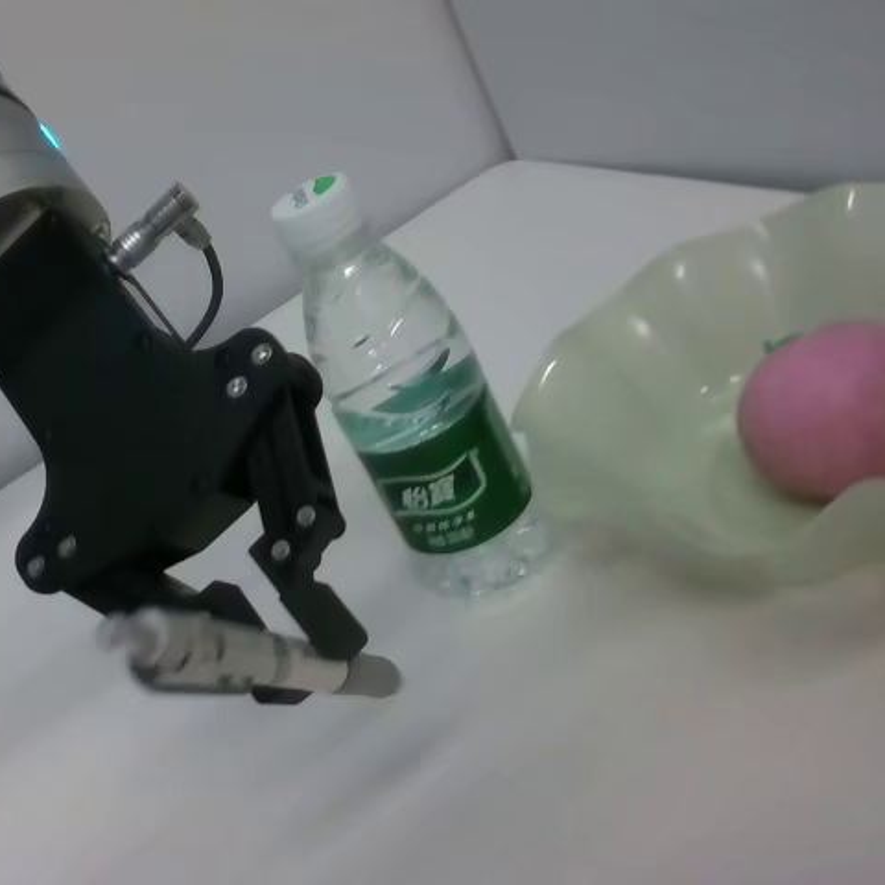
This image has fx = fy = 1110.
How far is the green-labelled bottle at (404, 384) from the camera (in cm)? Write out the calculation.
Actual size ≈ 17.9 cm
Edge pixels: (304, 183), (505, 586)
Apparent size = √((505 - 304)² + (586 - 183)²) = 450 px
Distance from the camera = focal length · actual size / apparent size = 1110 · 17.9 / 450 = 44.2 cm
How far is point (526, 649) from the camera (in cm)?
42.3
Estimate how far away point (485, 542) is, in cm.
44.0
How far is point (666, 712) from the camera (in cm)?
36.9
